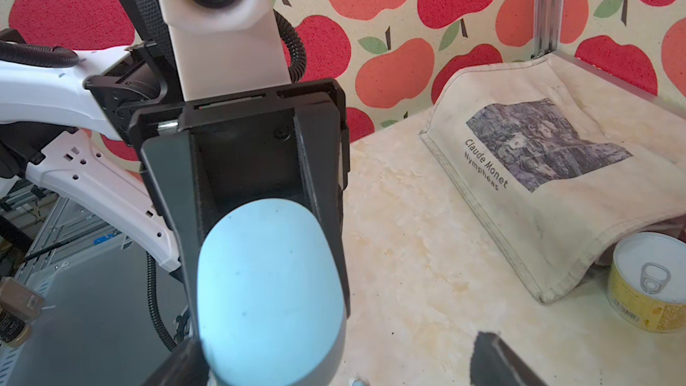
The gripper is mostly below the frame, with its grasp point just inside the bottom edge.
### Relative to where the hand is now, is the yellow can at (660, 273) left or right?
right

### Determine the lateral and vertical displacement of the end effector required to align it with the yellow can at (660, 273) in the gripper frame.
12.7 inches to the right, 6.6 inches down

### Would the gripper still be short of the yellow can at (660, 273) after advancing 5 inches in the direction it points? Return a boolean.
True

